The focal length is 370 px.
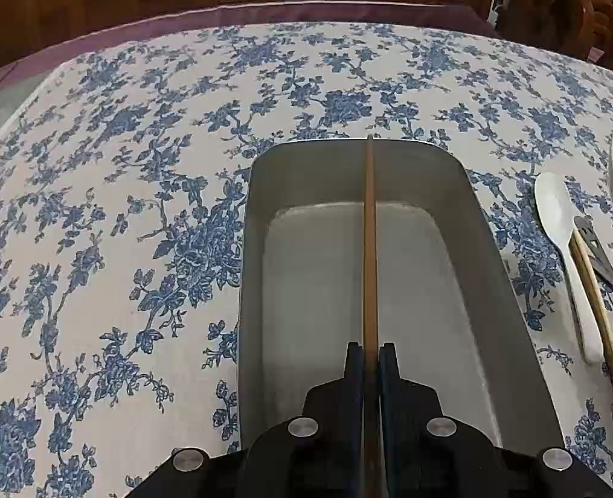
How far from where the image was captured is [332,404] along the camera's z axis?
91mm

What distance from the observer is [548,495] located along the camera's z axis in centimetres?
4.6

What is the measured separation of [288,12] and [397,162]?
86.8 cm

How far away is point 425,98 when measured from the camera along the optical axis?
1.154ft

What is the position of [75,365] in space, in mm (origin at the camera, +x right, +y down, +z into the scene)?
(-144, 67, 188)

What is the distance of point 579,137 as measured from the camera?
1.064 ft

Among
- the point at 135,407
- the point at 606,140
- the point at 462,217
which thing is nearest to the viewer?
the point at 135,407

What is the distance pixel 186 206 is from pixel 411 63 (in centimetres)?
32.5

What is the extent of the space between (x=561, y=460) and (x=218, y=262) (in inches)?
8.19

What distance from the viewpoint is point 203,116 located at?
334mm

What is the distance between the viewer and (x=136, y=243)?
24.0 centimetres

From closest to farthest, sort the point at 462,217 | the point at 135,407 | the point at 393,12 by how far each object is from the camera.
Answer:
the point at 135,407 → the point at 462,217 → the point at 393,12

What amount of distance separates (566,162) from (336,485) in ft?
1.186

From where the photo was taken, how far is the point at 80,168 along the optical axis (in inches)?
11.79

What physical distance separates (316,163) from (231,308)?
0.326ft

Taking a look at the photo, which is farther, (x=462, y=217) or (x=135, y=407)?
(x=462, y=217)

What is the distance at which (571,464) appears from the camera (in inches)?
2.02

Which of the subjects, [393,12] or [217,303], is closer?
[217,303]

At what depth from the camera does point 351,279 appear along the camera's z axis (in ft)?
0.709

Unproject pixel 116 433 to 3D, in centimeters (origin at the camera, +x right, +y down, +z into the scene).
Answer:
(-10.7, 9.6, 16.4)

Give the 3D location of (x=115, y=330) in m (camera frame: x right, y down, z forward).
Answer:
(-0.119, 0.047, 0.203)

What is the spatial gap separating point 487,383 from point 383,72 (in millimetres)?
351

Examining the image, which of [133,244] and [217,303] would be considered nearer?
[217,303]
